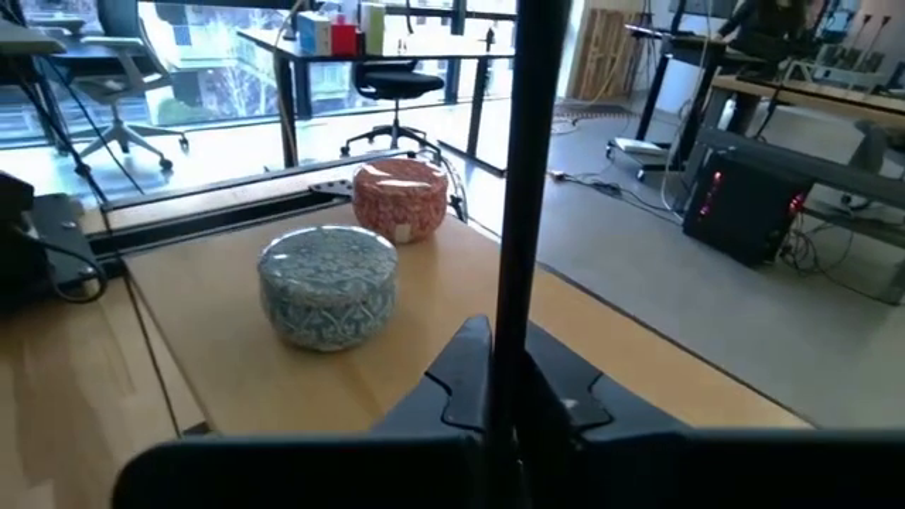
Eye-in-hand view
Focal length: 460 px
The teal patterned round tin measures 6 centimetres across.
